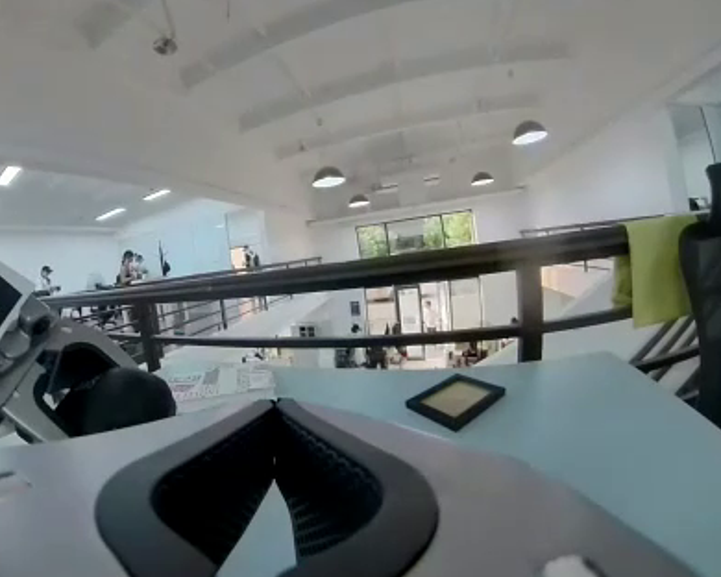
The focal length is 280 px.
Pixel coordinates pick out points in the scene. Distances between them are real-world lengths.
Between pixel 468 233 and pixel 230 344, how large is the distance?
6059 millimetres

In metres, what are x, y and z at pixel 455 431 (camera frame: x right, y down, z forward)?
(0.156, 0.223, 0.431)

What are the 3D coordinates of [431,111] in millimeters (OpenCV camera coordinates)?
(1361, -2964, 4404)

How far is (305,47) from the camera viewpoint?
8.817ft

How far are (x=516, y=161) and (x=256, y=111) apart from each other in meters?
5.187

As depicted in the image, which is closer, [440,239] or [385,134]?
[385,134]

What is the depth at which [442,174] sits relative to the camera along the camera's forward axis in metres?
5.800

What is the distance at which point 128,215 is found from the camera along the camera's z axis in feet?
13.298

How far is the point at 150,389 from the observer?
150 millimetres

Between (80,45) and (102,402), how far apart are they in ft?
11.780

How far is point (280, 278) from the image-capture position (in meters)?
0.799

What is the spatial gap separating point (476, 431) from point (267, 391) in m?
0.393

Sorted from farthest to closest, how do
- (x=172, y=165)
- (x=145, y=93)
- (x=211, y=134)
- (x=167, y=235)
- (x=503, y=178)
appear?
1. (x=503, y=178)
2. (x=167, y=235)
3. (x=211, y=134)
4. (x=172, y=165)
5. (x=145, y=93)

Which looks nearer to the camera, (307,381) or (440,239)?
(307,381)

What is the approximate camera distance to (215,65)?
248.8cm

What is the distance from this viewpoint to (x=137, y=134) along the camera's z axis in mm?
2465

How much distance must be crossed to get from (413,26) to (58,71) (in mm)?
4089

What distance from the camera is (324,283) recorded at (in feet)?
2.560

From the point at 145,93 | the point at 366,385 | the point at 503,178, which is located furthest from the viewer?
the point at 503,178

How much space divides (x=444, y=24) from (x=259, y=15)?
220.1cm

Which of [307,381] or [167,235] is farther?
[167,235]

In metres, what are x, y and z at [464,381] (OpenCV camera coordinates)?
(0.215, 0.187, 0.571)

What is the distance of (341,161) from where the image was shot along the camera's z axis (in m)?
5.516
